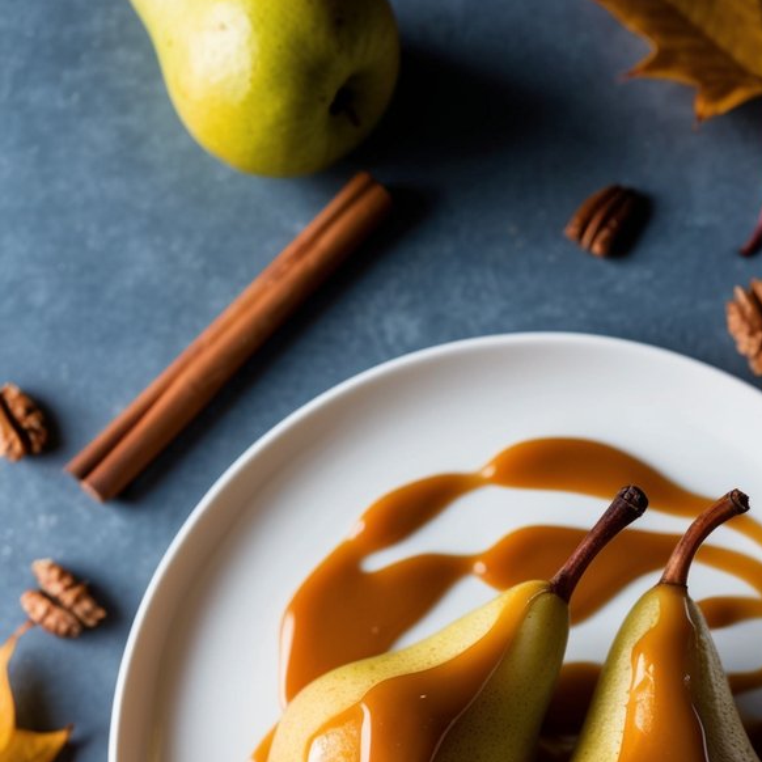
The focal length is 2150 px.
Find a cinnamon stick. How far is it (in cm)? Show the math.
Pixel: (229, 339)
Endpoints: (87, 489), (379, 186)
Span in pixels = √((379 − 87)² + (489 − 186)²) = 421 px
Physical span ≈ 11.4 cm
Depth = focal length × physical span / span in pixels = 2150 × 11.4 / 421 = 58.2 cm
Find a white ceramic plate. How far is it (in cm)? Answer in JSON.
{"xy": [237, 703], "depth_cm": 57.5}
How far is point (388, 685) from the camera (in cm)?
51.6
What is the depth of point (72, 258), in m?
0.593
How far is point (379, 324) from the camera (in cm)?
58.9
